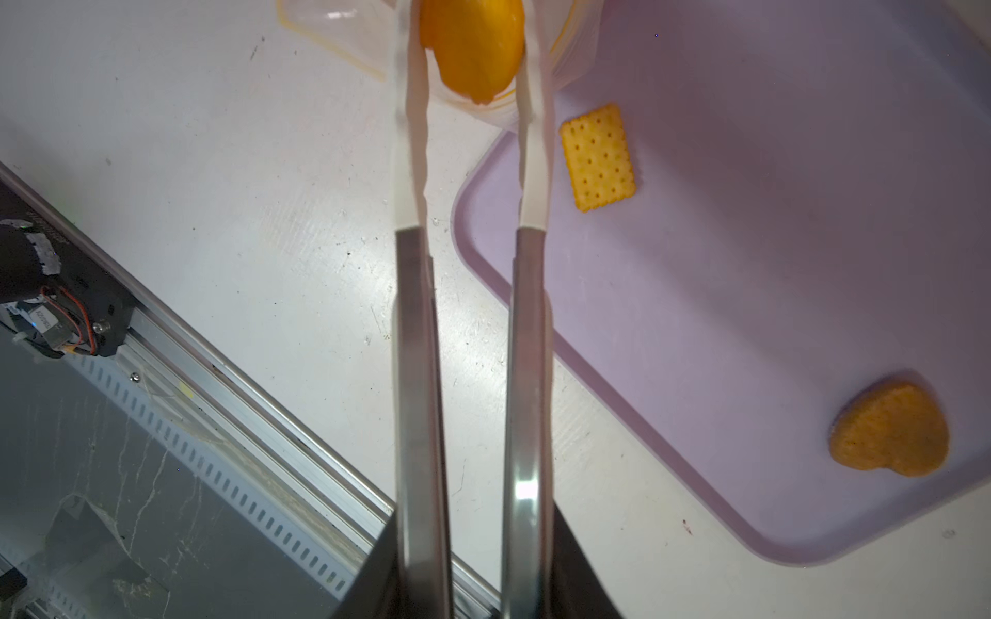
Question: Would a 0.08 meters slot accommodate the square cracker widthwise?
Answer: yes

